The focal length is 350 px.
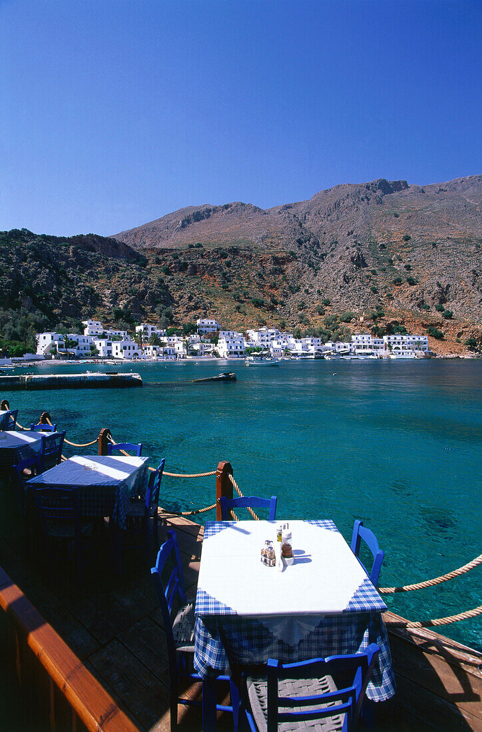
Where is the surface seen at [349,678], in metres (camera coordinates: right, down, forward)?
(0.65, 1.87, 2.12)

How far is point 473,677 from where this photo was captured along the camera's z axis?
254 centimetres

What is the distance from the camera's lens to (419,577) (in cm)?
591

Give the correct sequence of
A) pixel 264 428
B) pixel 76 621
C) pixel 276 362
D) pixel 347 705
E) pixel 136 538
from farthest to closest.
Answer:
pixel 276 362 → pixel 264 428 → pixel 136 538 → pixel 76 621 → pixel 347 705

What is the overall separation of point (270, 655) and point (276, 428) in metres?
16.1

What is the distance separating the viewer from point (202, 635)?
1.99 meters

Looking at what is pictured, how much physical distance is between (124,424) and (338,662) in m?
18.5

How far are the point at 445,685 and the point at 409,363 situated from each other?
8288cm

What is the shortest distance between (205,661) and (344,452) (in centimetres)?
1264

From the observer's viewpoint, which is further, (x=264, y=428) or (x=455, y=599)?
(x=264, y=428)

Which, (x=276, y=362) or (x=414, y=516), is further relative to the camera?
(x=276, y=362)

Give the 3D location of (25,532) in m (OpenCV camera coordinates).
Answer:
(-2.39, 1.84, 3.92)

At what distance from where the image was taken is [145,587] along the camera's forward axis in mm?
3426

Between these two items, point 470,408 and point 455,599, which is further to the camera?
point 470,408

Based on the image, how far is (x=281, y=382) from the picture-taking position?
42.7 meters

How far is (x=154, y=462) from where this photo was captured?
457 inches

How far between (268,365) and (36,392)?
164 ft

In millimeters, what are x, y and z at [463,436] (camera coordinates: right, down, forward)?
(10484, 3338, 16641)

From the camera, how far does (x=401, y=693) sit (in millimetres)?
2391

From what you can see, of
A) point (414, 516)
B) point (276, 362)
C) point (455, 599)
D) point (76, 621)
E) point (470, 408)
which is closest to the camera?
point (76, 621)

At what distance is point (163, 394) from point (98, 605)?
29.5 m

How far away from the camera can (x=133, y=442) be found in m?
14.5

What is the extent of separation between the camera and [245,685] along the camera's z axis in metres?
2.00
